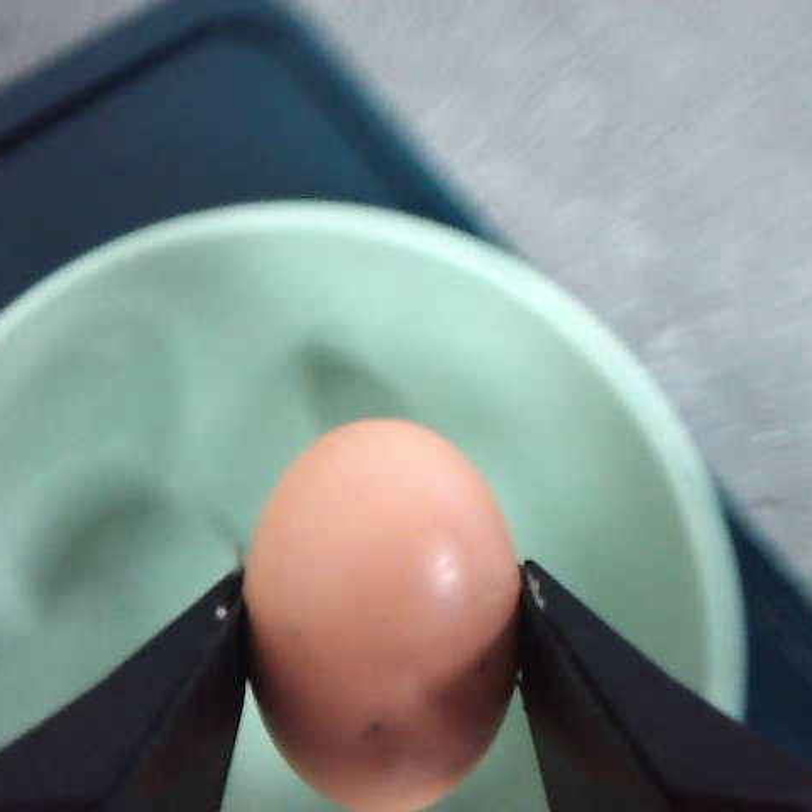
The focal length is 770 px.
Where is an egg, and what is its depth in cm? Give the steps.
Pixel: (381, 567)
Edges: (249, 615), (516, 615)
Apparent size = 516 - 249 = 267 px
Real size ≈ 3.7 cm
Distance = focal length × real size / apparent size = 770 × 3.7 / 267 = 10.7 cm
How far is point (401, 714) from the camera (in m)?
0.09
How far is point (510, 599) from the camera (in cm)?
10.5
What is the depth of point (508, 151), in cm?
20.9
